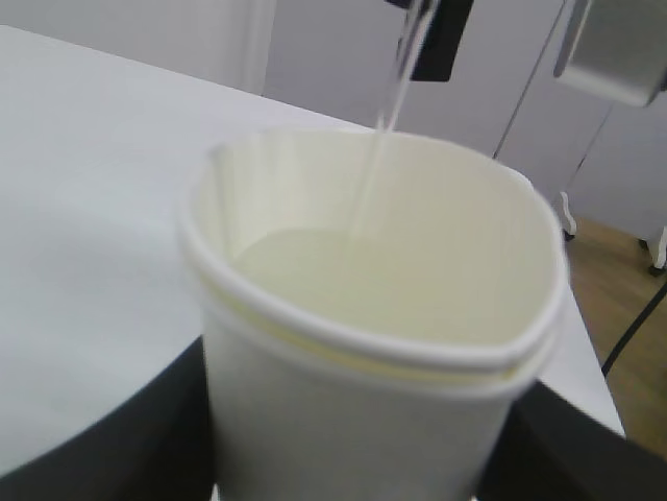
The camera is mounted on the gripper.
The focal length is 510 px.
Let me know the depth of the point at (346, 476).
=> approximately 7.6cm
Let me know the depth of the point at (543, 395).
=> approximately 8.3cm
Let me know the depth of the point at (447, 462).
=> approximately 7.9cm
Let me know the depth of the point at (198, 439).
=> approximately 8.9cm
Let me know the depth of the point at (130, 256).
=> approximately 28.0cm
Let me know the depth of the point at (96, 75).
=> approximately 47.0cm
